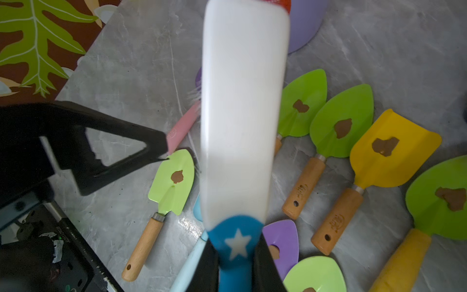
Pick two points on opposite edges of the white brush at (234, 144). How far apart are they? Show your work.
Actual size ~ 3.0 cm
Edges: (200, 143), (274, 147)
Apparent size = sqrt((274 - 200)**2 + (147 - 143)**2) = 74 px
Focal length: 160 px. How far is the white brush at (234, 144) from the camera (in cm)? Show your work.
Distance from the camera = focal length * actual size / apparent size = 160 * 3.0 / 74 = 6.5 cm
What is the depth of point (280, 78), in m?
0.064
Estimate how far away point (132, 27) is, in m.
0.395
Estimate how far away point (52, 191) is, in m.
0.122
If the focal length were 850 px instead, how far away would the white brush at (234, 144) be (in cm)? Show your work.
Distance from the camera = focal length * actual size / apparent size = 850 * 3.0 / 74 = 34.5 cm
